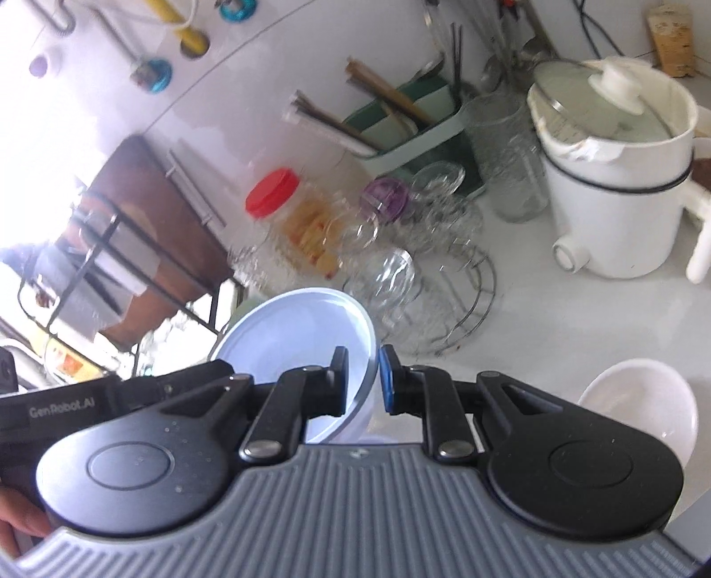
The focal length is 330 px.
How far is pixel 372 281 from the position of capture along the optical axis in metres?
0.277

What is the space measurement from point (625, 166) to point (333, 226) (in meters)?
0.291

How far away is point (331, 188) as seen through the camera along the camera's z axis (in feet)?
1.410

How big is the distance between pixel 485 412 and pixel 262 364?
14.4cm

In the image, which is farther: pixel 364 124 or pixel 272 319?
pixel 364 124

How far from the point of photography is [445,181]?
313 millimetres

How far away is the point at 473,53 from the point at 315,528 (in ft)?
1.668

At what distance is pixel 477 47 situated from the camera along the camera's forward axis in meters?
0.363

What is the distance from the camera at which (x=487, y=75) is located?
382 millimetres

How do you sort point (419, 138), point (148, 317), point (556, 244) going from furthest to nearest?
point (148, 317) > point (419, 138) > point (556, 244)

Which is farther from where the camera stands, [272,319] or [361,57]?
[361,57]

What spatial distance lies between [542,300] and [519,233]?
4.15 inches

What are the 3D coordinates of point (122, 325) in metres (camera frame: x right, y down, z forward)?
(-0.486, 0.107, 0.536)

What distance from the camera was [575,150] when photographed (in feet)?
0.663

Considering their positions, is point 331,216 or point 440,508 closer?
point 440,508

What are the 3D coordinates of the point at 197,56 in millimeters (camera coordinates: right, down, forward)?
(-231, -305, 346)

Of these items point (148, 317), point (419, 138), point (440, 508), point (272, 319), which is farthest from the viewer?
point (148, 317)

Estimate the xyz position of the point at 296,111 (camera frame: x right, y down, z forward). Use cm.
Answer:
(-7.6, -19.0, 35.0)

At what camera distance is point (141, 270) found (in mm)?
385

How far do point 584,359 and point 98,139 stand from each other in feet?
2.383

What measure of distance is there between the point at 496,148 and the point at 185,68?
431mm

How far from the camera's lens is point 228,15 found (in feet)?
1.024

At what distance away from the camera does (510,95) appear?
0.308 m
